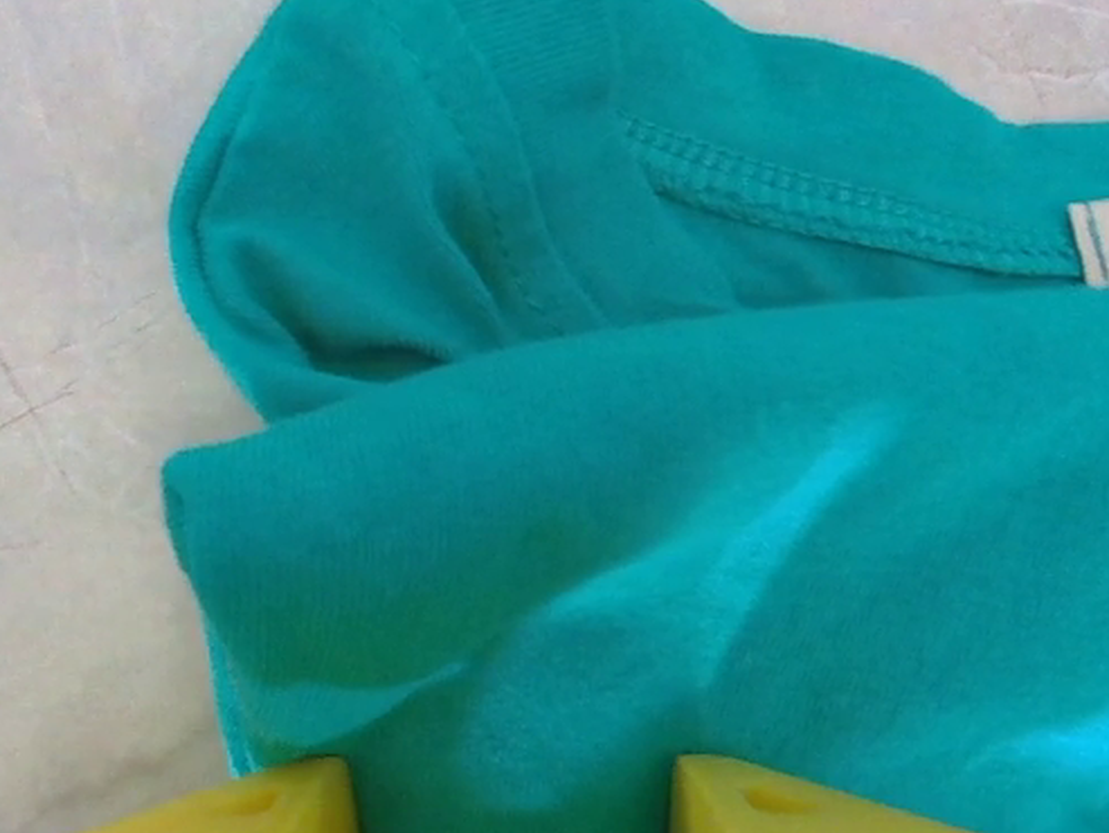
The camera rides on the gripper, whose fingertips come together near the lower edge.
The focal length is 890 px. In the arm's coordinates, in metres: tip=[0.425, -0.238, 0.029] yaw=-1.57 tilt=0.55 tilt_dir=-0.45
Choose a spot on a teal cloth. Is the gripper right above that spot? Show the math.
Teal cloth: pixel (698, 392)
Where the gripper would land: (509, 803)
Offset right in the picture: about 0.018 m
Offset up in the picture: about 0.042 m
Picture right, in the arm's axes = (cos(yaw), sin(yaw)) = (cos(-1.57), sin(-1.57)) = (0.001, -1.000)
Picture up, in the arm's axes = (-sin(yaw), cos(yaw)) = (1.000, 0.001)
Move = offset right * picture right + offset up * picture up = 0.018 * (0.001, -1.000) + 0.042 * (1.000, 0.001) = (0.042, -0.018) m
Target = tip + move = (0.425, -0.238) + (0.042, -0.018) = (0.467, -0.256) m
Distance to move = sqrt(0.042^2 + (-0.018)^2) = 0.046 m
Lined up (within 0.02 m)? 0.046 >= 0.02, so no
